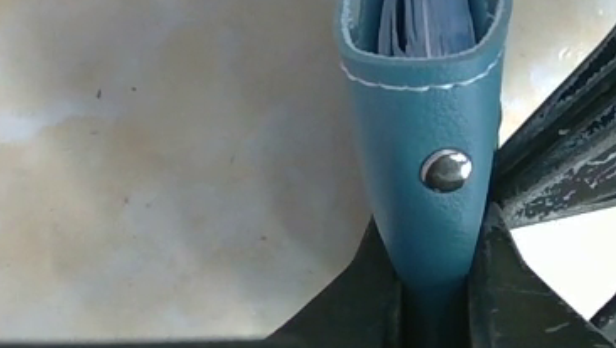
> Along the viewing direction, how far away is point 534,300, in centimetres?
9.3
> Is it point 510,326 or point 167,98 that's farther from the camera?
point 167,98
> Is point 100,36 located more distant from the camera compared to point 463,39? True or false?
true
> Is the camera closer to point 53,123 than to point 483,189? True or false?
false
